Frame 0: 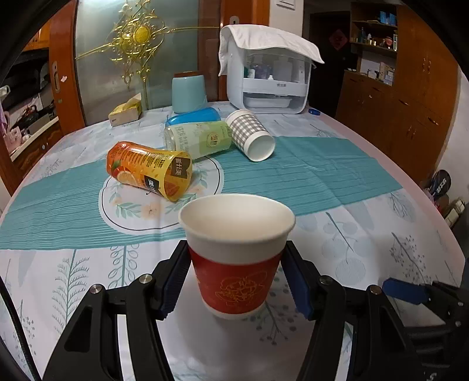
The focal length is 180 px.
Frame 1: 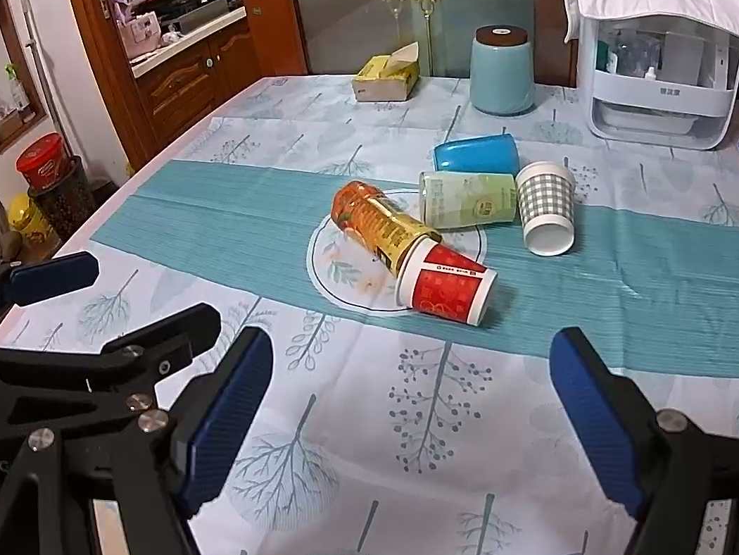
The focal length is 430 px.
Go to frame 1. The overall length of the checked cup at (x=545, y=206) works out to 10.4cm.
